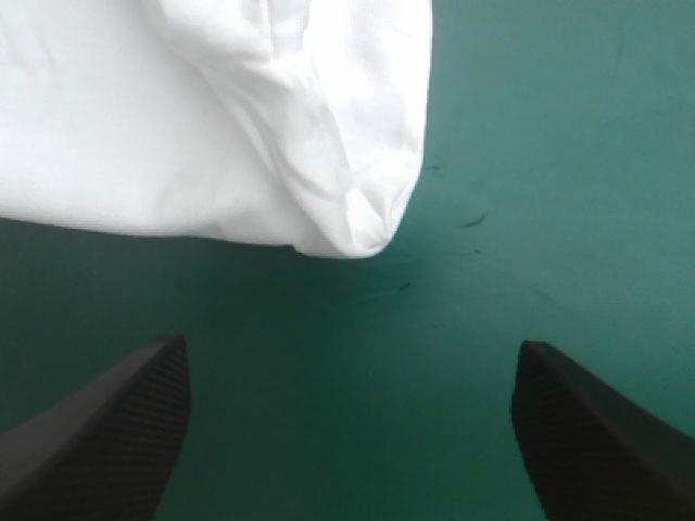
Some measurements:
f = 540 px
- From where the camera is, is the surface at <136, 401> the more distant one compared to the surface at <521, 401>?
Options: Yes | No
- No
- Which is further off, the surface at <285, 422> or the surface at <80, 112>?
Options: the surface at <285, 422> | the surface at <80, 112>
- the surface at <285, 422>
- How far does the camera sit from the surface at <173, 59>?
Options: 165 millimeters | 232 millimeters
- 165 millimeters
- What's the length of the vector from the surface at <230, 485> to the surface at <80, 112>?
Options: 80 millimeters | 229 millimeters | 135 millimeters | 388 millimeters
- 135 millimeters
